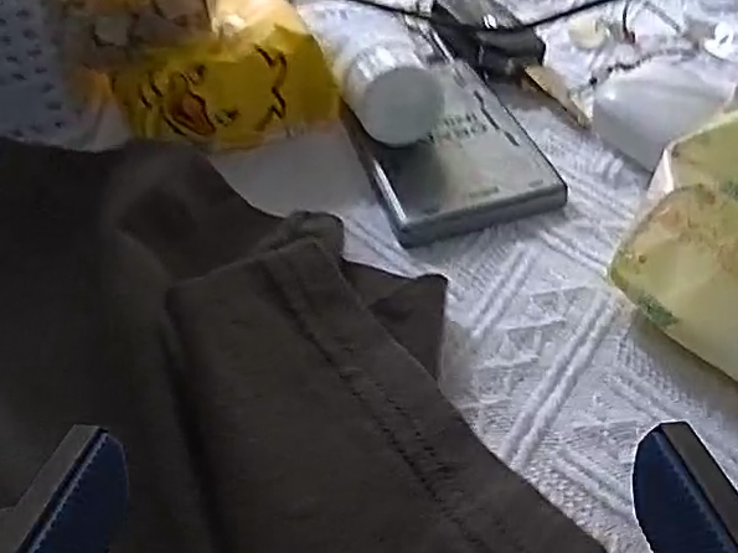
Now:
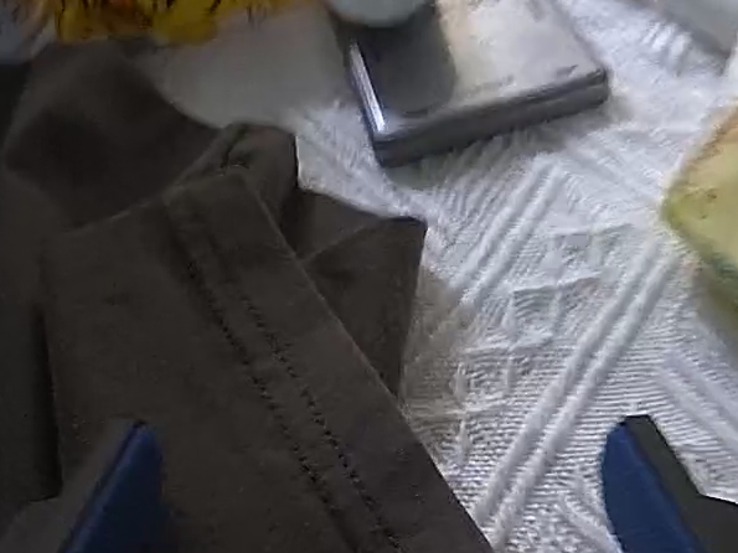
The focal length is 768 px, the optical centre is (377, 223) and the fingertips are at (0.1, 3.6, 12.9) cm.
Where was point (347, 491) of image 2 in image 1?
[414, 444]
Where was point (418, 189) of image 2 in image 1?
[432, 263]
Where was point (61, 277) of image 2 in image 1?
[189, 308]
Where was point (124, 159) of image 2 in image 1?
[206, 231]
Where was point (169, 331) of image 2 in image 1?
[276, 344]
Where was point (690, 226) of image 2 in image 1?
[627, 280]
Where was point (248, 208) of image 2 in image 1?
[325, 267]
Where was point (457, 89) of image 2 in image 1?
[457, 195]
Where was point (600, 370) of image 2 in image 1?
[571, 377]
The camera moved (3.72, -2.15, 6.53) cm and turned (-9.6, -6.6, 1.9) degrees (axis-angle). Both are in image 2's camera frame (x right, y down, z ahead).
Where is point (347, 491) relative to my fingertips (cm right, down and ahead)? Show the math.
In image 1: (414, 444)
Lens distortion: small
Without the rotation = (414, 444) rotated by (9.6, 6.6, -1.9) degrees = (506, 309)
Parallax in y = 309 - 491 = -182 px
Pixels from centre = 309 - 223 = 86 px
Depth = (focal length × move down - pixels from centre × move ahead) / parallax = (768 × (-2.15) - 86 × 6.53) / (-182) = (-1651.2 - 561.58) / (-182) = -2212.78 / (-182) = 12.2 cm
Right of the camera ≈ -0.5 cm
Down from the camera ≈ 4.4 cm
From the fingertips = (right, down, depth) - fingertips = (-0.5, 4.4, 12.2) - (0.1, 3.6, 12.9) = (-0.6, 0.8, -0.7) cm
Between the fingers? yes
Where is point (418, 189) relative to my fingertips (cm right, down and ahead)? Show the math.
In image 1: (432, 263)
Lens distortion: small
Without the rotation = (432, 263) rotated by (9.6, 6.6, -1.9) degrees = (522, 130)
Parallax in x = 522 - 418 = 104 px
Pixels from centre = 522 - 377 = 145 px
Depth = (focal length × move right - pixels from centre × move ahead) / parallax = (768 × 3.72 - 145 × 6.53) / 104 = (2856.96 - 946.85) / 104 = 1910.11 / 104 = 18.4 cm
Right of the camera = (x - centre x) × depth / focal length = (418 - 377) × 18.4 / 768 = 1.0 cm
Down from the camera = (y - centre y) × depth / focal length = (189 - 223) × 18.4 / 768 = -0.8 cm
From the fingertips = (right, down, depth) - fingertips = (1.0, -0.8, 18.4) - (0.1, 3.6, 12.9) = (0.9, -4.4, 5.5) cm
Between the fingers? no
